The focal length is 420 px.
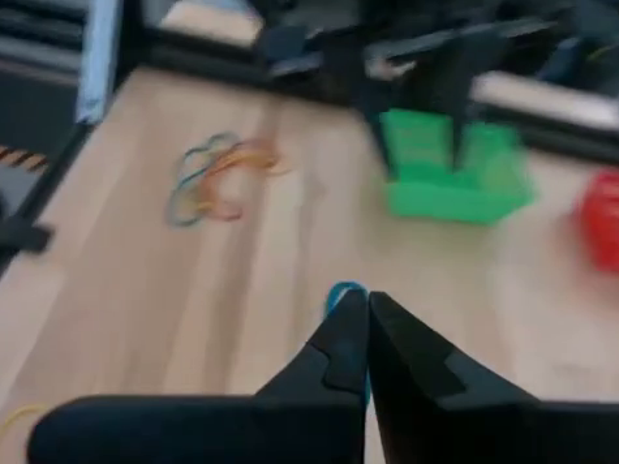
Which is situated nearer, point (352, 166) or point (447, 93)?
point (447, 93)

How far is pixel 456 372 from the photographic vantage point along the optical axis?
0.209 feet

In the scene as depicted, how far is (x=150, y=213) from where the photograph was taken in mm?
390

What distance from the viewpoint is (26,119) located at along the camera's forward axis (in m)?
1.528

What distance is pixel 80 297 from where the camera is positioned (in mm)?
329

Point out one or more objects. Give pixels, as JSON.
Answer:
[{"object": "small blue rubber band", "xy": [344, 286]}]

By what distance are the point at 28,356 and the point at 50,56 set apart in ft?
1.248

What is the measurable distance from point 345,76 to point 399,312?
0.190m

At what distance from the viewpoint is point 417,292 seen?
1.270 ft

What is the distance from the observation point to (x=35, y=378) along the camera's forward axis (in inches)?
11.38

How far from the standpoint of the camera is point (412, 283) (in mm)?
392

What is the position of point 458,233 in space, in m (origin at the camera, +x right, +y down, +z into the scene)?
(0.159, 0.002, 0.442)

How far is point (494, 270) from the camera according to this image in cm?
41.9

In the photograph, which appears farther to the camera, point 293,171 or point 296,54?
point 293,171

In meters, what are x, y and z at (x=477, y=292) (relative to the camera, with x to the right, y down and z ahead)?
(0.162, 0.058, 0.399)

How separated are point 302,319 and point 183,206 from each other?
0.156 metres

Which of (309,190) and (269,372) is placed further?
(309,190)

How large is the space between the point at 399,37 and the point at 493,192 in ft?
0.739
